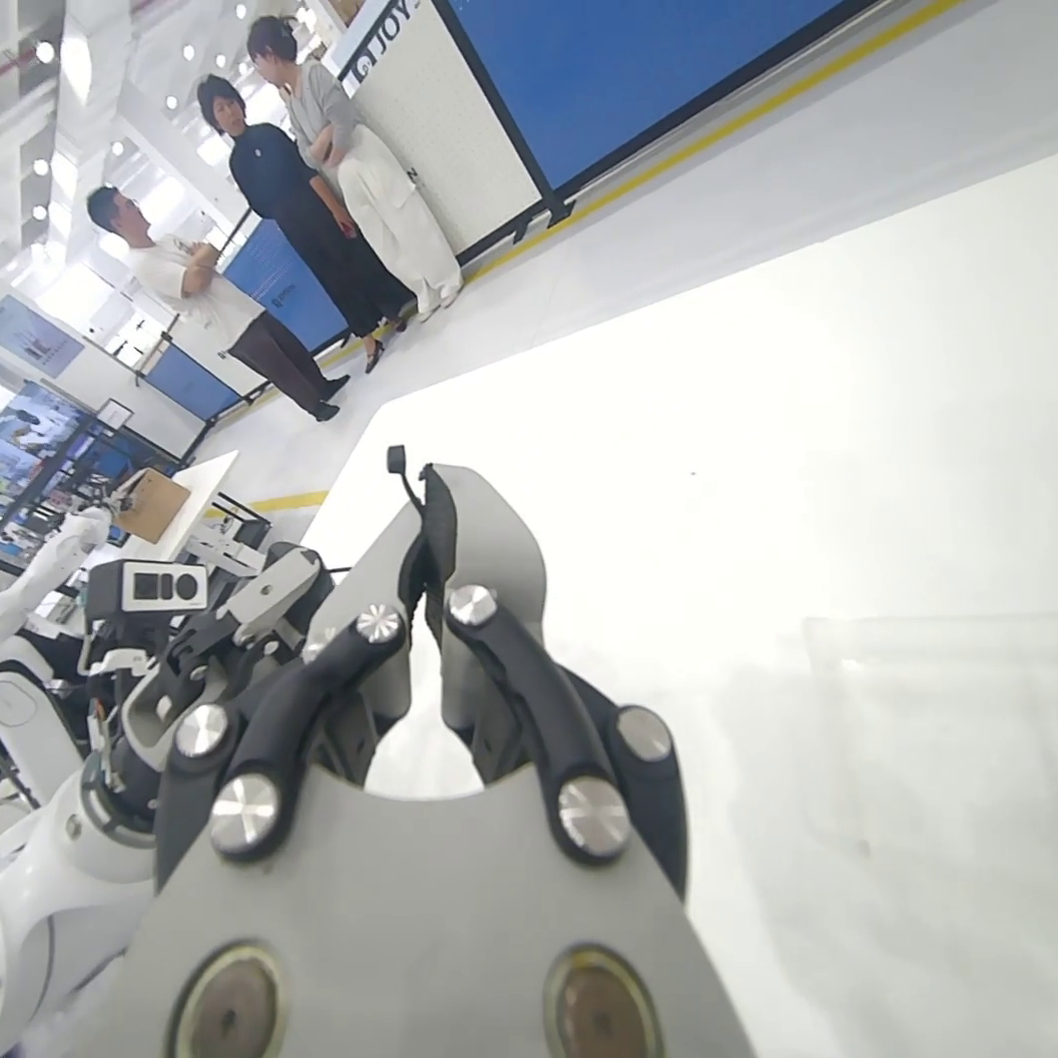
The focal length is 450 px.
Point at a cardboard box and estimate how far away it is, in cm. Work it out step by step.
Location: (150, 494)
Edges: (127, 531), (164, 477)
Apparent span = sqrt((164 - 127)^2 + (531 - 477)^2) = 65 px
Actual span: about 22.0 cm
Depth = focal length * actual span / apparent span = 450 * 22.0 / 65 = 152.3 cm
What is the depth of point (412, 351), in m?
2.65
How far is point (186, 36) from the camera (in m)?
3.59
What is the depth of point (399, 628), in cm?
8.4
